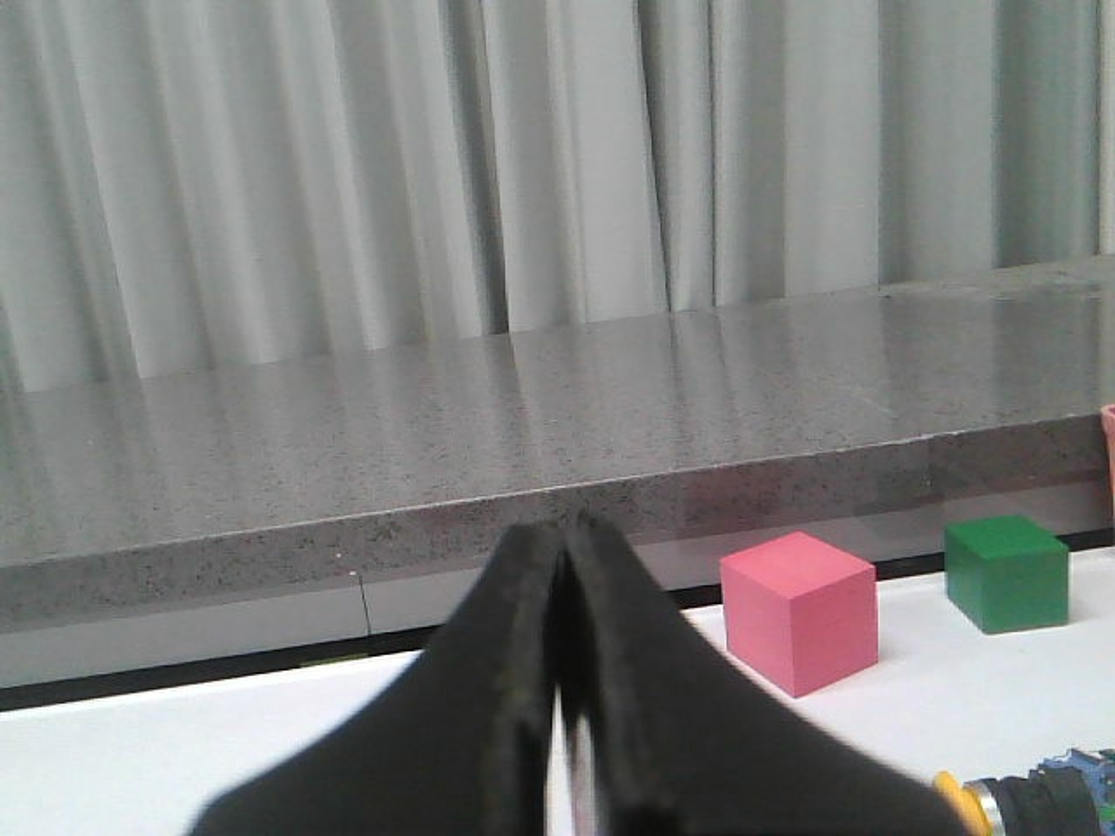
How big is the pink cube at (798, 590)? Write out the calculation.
True size ≈ 9.2 cm
Endpoints: (793, 534), (808, 691)
Size in the image = √((808 − 793)² + (691 − 534)²) = 158 px
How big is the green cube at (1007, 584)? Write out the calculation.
True size ≈ 6.7 cm
Endpoints: (1005, 518), (1009, 631)
Size in the image = √((1009 − 1005)² + (631 − 518)²) = 113 px
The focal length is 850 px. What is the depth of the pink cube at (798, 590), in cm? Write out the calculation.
Depth = focal length × true size ÷ size in the image = 850 × 9.2 ÷ 158 = 49.5 cm
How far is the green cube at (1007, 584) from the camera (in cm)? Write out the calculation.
Depth = focal length × true size ÷ size in the image = 850 × 6.7 ÷ 113 = 50.4 cm
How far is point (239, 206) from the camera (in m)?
1.130
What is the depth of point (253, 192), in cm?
113.6
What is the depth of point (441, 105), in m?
1.118
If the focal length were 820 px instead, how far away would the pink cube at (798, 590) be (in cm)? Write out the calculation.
Depth = focal length × true size ÷ size in the image = 820 × 9.2 ÷ 158 = 47.7 cm
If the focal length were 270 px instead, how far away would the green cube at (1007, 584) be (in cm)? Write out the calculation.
Depth = focal length × true size ÷ size in the image = 270 × 6.7 ÷ 113 = 16.0 cm
